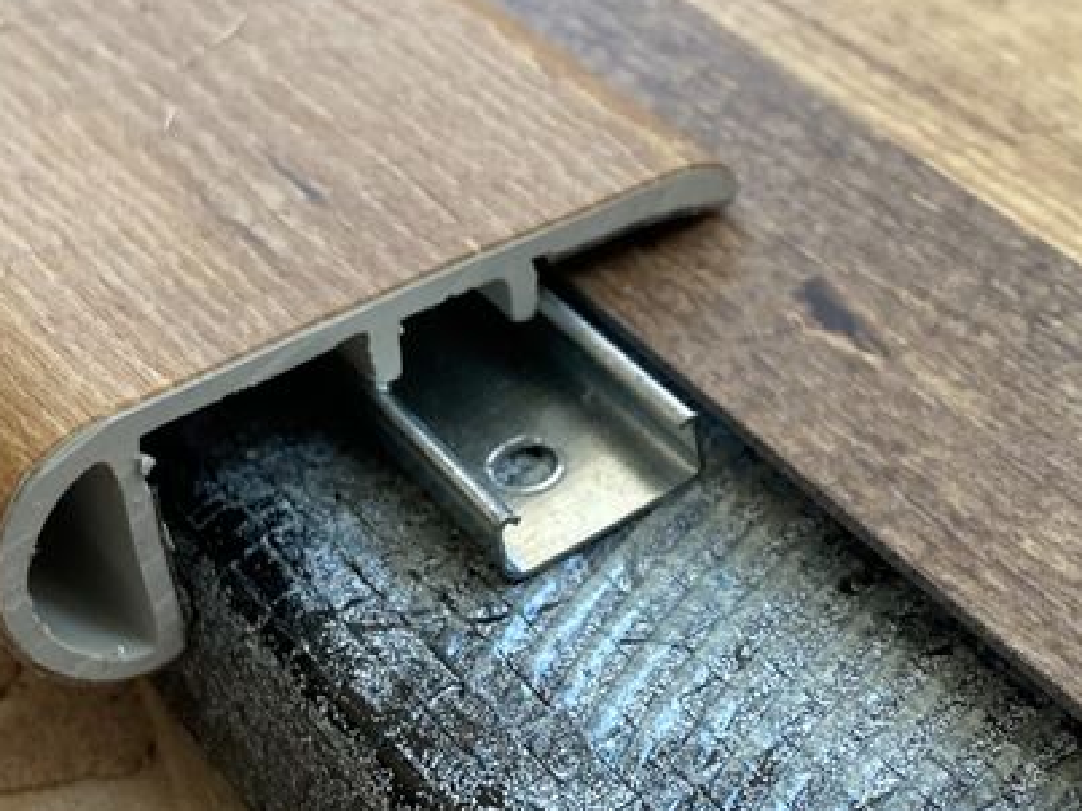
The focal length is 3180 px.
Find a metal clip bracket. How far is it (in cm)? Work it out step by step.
Location: (535, 428)
Edges: (369, 385), (683, 484)
Size in pixels = √((683 − 369)² + (484 − 385)²) = 329 px
Actual size ≈ 2.1 cm
Distance = focal length × actual size ÷ size in pixels = 3180 × 2.1 ÷ 329 = 20.3 cm
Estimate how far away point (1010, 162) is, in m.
0.21
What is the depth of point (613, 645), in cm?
19.3
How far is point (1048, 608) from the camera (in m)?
0.18
